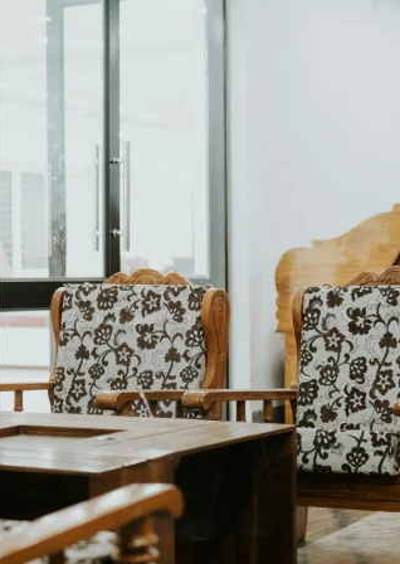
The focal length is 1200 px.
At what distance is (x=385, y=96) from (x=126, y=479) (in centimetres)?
718

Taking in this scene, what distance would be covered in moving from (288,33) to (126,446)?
5317 mm

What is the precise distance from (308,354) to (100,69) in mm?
2460

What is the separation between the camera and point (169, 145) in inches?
293

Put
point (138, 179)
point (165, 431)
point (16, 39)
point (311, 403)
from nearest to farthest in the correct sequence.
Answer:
1. point (165, 431)
2. point (311, 403)
3. point (16, 39)
4. point (138, 179)

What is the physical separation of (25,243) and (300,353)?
189cm

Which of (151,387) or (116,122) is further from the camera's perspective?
(116,122)

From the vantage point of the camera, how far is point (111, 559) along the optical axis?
6.67 feet

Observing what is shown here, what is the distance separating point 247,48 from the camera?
7.25 meters

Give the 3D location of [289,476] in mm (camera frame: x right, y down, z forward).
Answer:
(272, 587, 3610)

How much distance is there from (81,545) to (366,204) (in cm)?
724

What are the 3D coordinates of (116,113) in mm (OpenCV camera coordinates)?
(-437, -876, 6291)

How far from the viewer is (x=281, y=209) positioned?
25.4ft

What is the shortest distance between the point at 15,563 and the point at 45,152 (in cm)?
434

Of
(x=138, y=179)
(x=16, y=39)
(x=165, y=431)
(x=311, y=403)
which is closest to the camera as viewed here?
(x=165, y=431)

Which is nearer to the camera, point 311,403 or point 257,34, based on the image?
point 311,403

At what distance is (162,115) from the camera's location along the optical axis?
24.6ft

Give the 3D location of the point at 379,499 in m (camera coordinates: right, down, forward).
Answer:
(0.59, 0.71, 3.91)

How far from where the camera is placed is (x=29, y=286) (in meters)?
5.68

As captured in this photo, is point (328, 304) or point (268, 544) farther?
point (328, 304)

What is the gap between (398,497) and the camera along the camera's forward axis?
3.88m

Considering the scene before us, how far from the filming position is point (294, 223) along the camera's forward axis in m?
7.96

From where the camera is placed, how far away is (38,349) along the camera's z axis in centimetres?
650
